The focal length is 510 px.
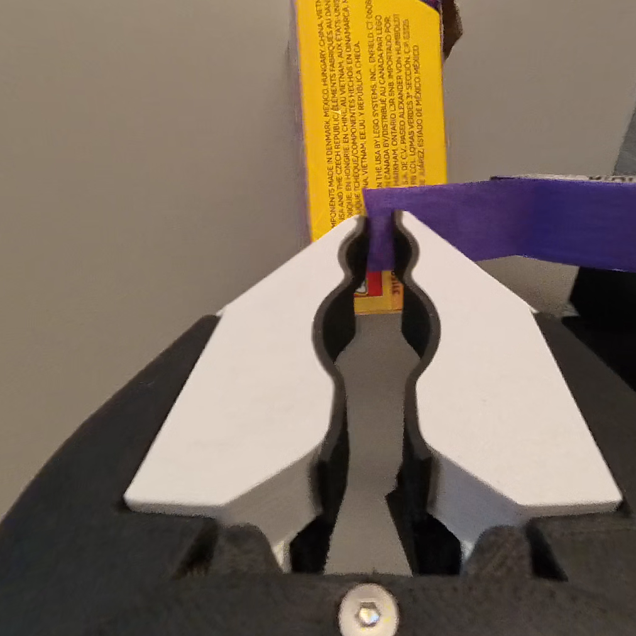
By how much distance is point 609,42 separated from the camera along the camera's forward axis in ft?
0.97

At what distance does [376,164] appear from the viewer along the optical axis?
0.15m

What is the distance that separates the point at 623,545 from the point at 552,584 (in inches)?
0.50

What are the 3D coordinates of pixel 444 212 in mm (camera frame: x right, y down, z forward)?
(38, -32, 143)

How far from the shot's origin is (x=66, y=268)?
30.4cm

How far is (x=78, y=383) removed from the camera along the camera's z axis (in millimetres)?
315

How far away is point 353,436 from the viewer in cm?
33.0

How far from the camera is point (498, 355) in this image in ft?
0.28

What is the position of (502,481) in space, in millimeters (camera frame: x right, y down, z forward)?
(25, 21, 66)

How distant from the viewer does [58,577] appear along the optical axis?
0.07 metres

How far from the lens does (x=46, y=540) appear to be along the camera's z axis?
6.9cm

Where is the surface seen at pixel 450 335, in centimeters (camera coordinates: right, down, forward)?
(2.4, 0.3, 8.9)

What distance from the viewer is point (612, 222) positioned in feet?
0.43
